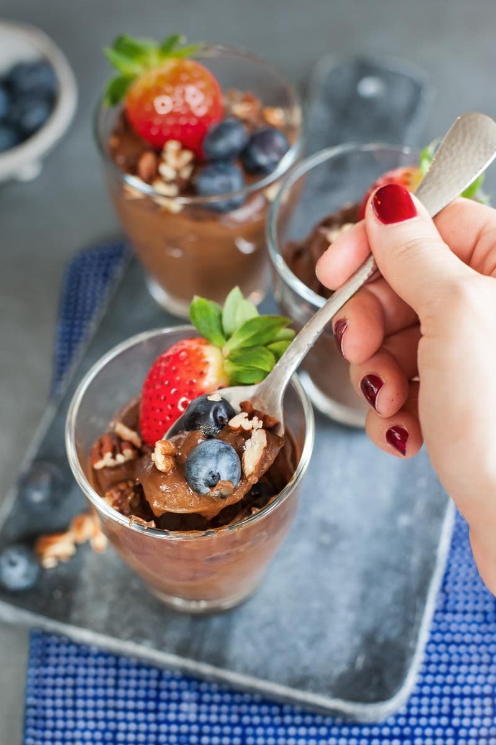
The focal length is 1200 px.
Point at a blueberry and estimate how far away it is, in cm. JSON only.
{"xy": [205, 416], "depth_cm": 30.9}
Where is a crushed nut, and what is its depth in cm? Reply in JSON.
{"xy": [70, 540], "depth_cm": 38.7}
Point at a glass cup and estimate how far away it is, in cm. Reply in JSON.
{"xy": [294, 224], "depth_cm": 43.0}
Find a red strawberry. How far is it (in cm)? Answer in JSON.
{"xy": [211, 359], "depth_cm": 33.3}
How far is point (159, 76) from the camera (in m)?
0.40
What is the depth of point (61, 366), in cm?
43.9
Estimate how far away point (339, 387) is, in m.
0.40
